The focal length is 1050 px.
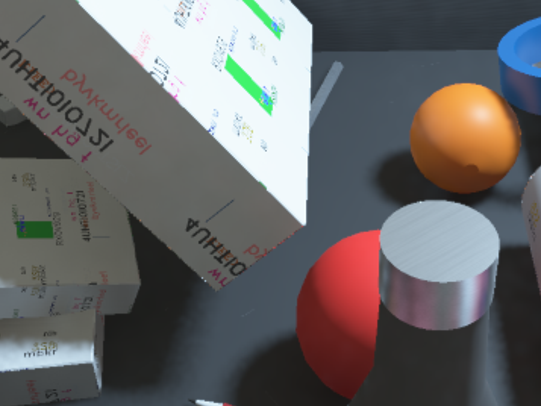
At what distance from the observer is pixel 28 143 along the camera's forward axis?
677 mm

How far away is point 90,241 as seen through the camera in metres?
0.524

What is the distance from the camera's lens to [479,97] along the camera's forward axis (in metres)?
0.585

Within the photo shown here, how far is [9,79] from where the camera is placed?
44.0cm

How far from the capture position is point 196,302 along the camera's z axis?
56.4 centimetres
